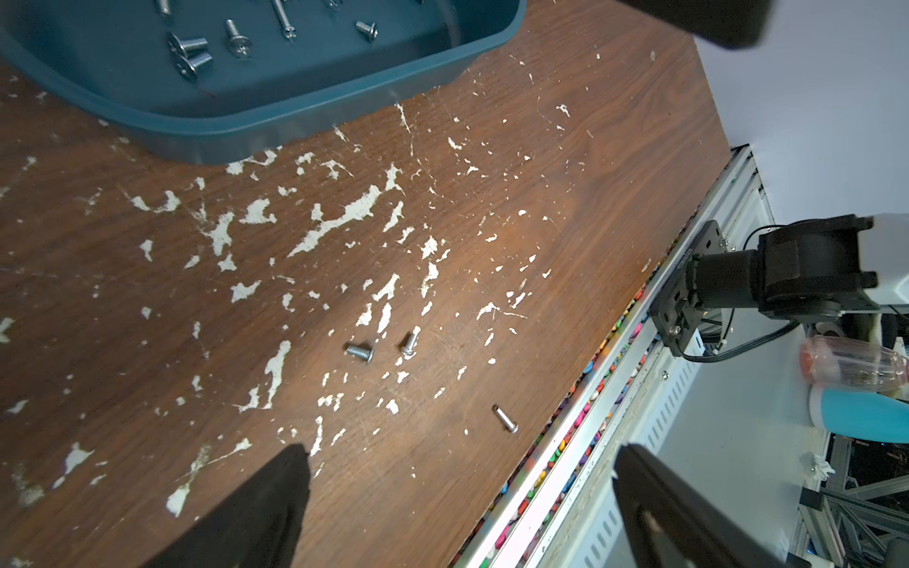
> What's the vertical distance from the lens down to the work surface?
~205 mm
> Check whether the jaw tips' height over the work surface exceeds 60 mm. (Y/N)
Y
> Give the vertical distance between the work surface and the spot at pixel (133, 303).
~0 mm
